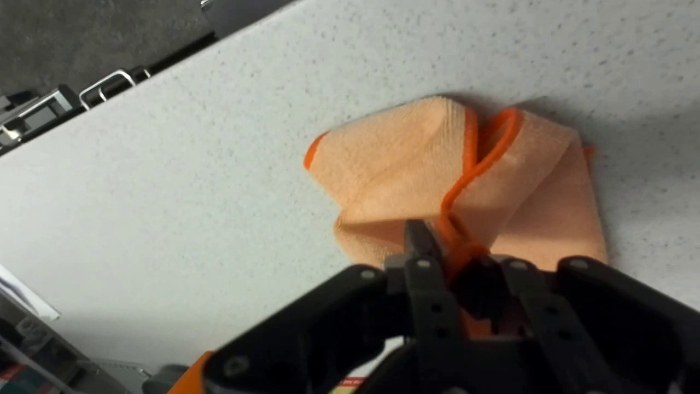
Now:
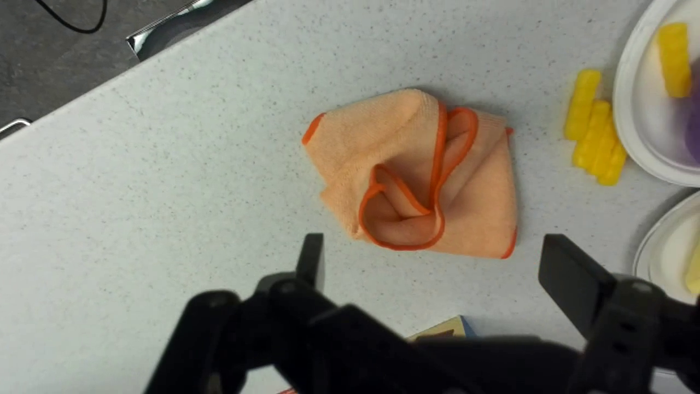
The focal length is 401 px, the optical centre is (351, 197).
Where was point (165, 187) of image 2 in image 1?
[231, 182]
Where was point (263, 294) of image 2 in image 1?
on the gripper
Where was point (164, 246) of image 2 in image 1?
[232, 233]
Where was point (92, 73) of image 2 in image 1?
out of view
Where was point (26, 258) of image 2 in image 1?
[118, 216]
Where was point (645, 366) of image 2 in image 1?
on the gripper
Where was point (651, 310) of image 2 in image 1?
on the gripper
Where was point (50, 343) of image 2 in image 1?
[145, 282]
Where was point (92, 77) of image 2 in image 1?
out of view
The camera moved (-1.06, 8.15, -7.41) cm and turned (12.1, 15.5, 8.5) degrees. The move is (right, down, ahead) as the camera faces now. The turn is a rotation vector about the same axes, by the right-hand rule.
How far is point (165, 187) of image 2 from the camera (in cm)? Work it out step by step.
In image 1: (231, 182)
Lens distortion: small
Corrected for the turn = (231, 182) rotated by (-12.1, -15.5, -8.5) degrees = (100, 301)
Parallax in y = 301 − 187 = 114 px
Pixels from centre = 301 − 197 = 104 px
Depth = (focal length × move down − pixels from centre × move ahead) / parallax = (401 × 8.15 − 104 × (-7.41)) / 114 = (3268.15 − (-770.64)) / 114 = 4038.79 / 114 = 35.4 cm
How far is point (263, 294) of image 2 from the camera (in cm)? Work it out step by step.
In image 1: it moves with the camera, so can't triangulate
Depth by eye ≈ 11.6 cm
